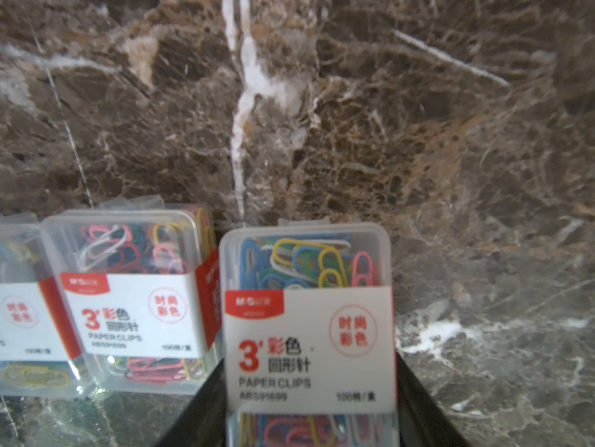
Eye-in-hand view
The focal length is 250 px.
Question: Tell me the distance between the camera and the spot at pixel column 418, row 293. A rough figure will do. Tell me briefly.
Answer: Estimated at 10 centimeters.

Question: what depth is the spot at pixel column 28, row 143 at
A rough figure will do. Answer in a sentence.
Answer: Its depth is about 11 centimeters.

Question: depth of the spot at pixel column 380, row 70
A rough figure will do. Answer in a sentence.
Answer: That's 8 centimeters.

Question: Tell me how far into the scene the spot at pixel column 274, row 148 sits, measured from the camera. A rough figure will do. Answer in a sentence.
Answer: It's 9 centimeters away.

